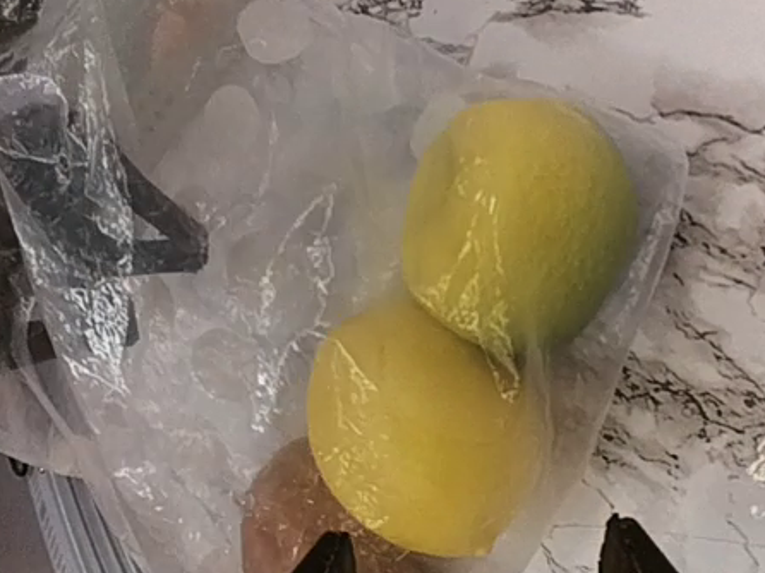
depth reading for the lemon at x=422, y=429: 14.5 cm
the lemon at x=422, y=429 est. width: 7.0 cm
